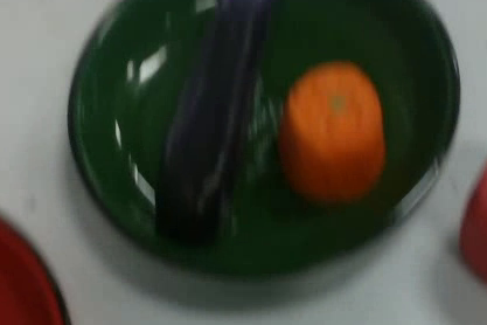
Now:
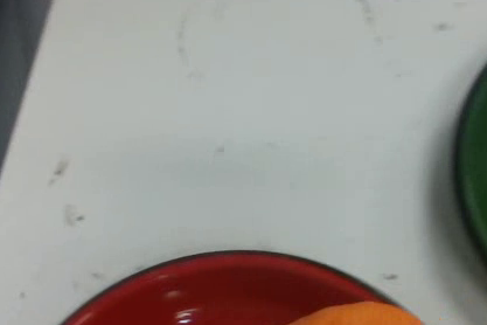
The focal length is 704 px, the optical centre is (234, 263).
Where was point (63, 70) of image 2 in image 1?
out of view
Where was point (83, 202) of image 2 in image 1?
out of view
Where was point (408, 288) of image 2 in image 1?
[41, 209]
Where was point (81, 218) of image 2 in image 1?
out of view
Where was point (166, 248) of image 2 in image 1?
out of view
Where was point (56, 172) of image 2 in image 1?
out of view
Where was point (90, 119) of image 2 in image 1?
out of view
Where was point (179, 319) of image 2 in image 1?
out of view
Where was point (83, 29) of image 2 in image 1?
out of view
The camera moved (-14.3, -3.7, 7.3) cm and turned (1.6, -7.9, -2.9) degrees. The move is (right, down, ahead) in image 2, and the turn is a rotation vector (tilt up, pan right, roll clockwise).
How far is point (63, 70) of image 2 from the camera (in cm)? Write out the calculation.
Match in image 1: out of view, so can't triangulate
Depth by eye: about 47.4 cm
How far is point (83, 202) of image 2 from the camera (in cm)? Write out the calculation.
Match in image 1: out of view, so can't triangulate
Depth by eye: about 42.6 cm
